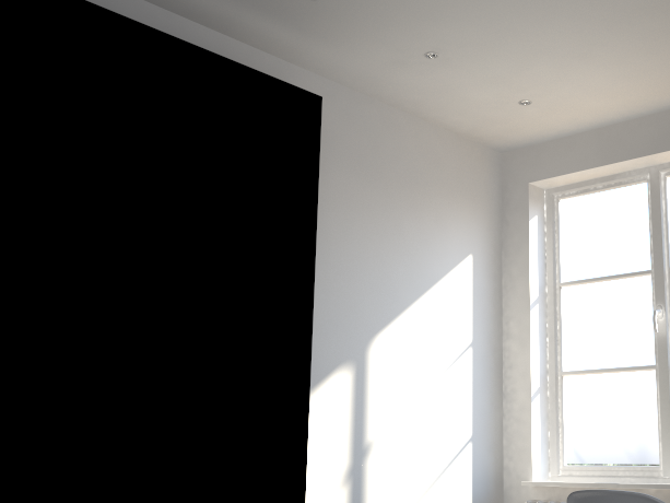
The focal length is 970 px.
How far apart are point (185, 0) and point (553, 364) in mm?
2598

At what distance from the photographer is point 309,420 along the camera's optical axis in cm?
401

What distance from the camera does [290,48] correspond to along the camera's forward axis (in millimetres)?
4091

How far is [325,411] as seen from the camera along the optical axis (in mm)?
4082

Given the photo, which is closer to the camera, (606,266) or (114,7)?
(114,7)

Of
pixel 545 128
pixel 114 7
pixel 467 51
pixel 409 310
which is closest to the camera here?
pixel 114 7

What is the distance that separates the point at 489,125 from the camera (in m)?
4.85

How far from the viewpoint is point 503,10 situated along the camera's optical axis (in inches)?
145

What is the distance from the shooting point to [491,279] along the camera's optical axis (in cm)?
503

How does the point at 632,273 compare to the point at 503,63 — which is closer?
the point at 503,63

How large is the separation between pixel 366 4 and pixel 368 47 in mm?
371

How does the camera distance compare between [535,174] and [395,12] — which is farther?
[535,174]

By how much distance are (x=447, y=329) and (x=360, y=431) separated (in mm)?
785

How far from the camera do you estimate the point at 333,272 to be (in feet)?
13.9

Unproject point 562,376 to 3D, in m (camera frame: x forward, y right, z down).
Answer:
(4.92, 1.17, 0.64)

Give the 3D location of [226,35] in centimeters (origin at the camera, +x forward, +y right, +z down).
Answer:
(400, -44, -89)

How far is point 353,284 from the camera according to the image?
4.31 meters

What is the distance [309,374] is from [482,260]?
1.55 meters

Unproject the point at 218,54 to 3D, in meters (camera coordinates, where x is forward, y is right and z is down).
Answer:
(3.95, -0.47, -0.80)

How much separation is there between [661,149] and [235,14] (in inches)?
83.8

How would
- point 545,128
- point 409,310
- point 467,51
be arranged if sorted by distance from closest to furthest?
point 467,51
point 409,310
point 545,128

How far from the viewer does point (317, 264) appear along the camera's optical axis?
4171 mm

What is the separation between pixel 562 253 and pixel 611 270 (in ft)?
1.04
